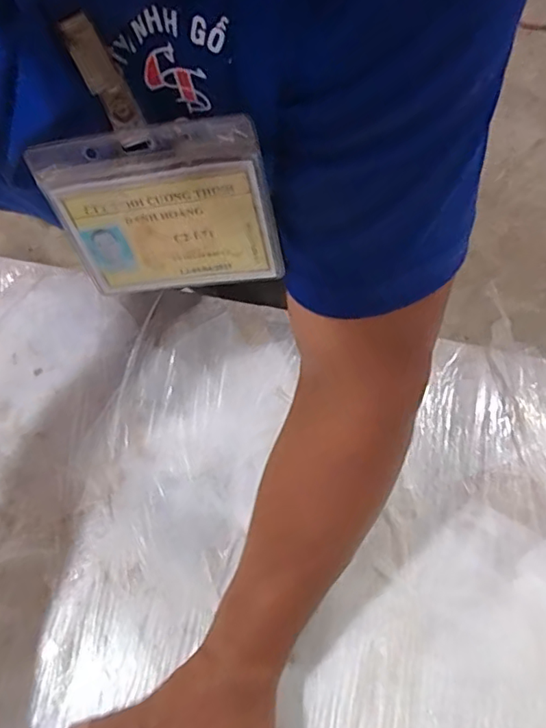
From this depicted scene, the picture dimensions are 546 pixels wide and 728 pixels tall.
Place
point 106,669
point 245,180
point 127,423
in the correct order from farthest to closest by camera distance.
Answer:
1. point 127,423
2. point 106,669
3. point 245,180

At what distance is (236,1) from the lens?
18.5cm

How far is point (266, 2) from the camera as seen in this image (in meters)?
0.183

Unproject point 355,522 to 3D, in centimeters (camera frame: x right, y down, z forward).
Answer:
(5.2, 10.1, 34.7)

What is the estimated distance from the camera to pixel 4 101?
8.33 inches

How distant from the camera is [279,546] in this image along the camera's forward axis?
14.64 inches

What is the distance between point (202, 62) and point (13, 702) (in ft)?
1.620

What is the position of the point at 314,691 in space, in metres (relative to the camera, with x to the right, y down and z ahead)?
(0.033, 0.261, 0.434)

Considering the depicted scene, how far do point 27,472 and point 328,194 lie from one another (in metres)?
0.425

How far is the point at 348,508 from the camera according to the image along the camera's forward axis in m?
0.345

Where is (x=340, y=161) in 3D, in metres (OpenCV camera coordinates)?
(0.027, -0.082, 0.223)

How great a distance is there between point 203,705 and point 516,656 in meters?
0.251

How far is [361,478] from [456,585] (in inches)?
8.00

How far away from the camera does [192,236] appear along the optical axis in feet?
0.843

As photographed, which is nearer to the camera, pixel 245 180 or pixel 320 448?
pixel 245 180

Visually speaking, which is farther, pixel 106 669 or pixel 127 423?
pixel 127 423

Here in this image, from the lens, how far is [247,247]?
262 millimetres

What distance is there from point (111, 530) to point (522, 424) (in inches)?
15.66

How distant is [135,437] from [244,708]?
254 mm

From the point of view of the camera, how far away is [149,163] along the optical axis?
0.753ft

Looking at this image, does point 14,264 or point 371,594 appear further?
point 14,264

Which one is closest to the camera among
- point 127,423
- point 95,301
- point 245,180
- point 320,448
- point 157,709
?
point 245,180

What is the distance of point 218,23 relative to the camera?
0.630 feet
